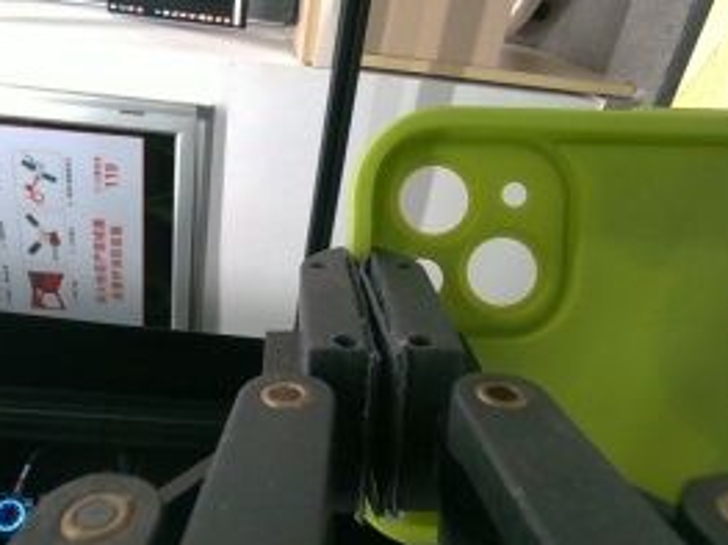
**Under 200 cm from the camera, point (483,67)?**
yep

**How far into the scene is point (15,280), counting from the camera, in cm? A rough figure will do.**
approximately 129 cm

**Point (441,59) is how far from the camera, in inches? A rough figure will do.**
approximately 51 in

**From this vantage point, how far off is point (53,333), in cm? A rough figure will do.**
approximately 112 cm

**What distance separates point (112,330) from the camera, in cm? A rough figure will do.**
approximately 114 cm

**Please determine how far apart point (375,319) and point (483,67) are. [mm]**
approximately 1317 mm

